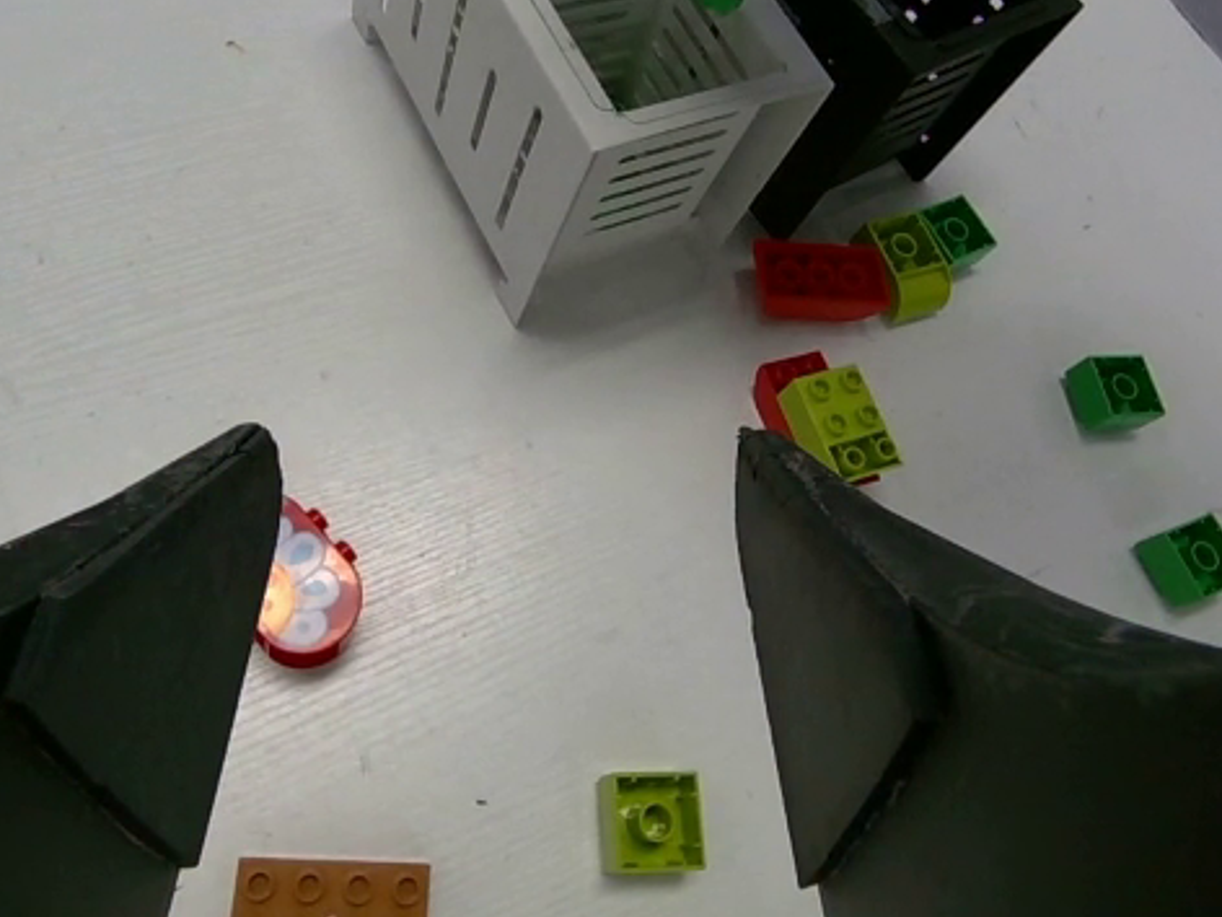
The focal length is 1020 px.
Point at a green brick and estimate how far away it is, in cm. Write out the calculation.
Pixel: (648, 806)
Endpoints: (601, 823), (700, 823)
Span in pixels = 700 − 601 = 99 px
Actual span ≈ 3.6 cm
Depth = focal length × actual span ÷ span in pixels = 1020 × 3.6 ÷ 99 = 37.1 cm
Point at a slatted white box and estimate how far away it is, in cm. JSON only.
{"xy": [601, 117], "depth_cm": 34.6}
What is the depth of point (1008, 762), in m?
0.06
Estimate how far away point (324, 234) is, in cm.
45.3
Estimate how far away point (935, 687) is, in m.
0.07
